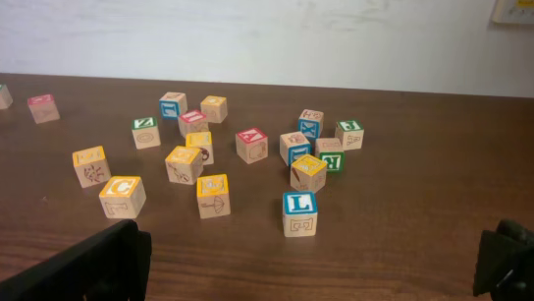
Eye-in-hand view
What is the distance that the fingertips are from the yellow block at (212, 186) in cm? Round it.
It measures 25 cm.
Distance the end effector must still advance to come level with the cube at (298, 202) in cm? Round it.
About 18 cm, forward only.
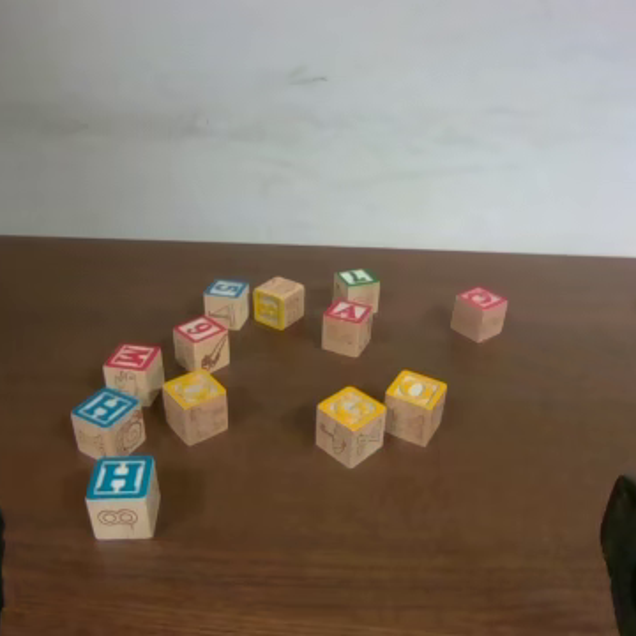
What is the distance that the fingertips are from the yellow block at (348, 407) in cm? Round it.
It measures 25 cm.
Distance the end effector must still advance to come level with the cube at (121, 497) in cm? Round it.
About 14 cm, forward only.
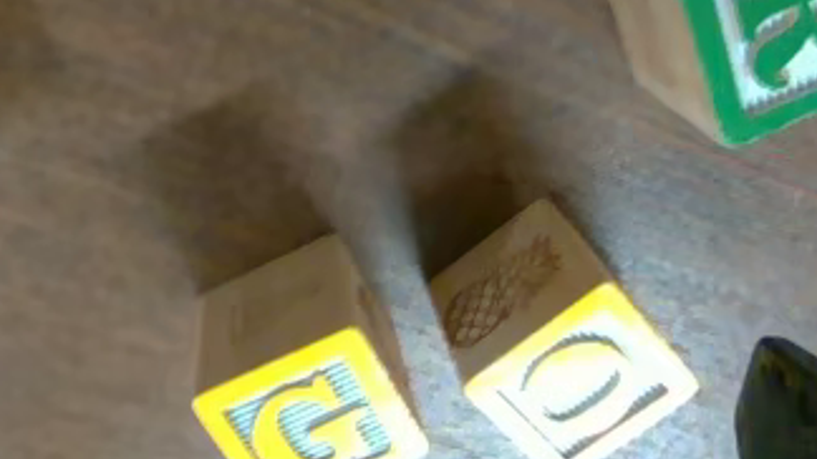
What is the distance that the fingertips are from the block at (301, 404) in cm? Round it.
It measures 4 cm.
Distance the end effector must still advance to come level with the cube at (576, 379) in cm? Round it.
About 3 cm, forward only.
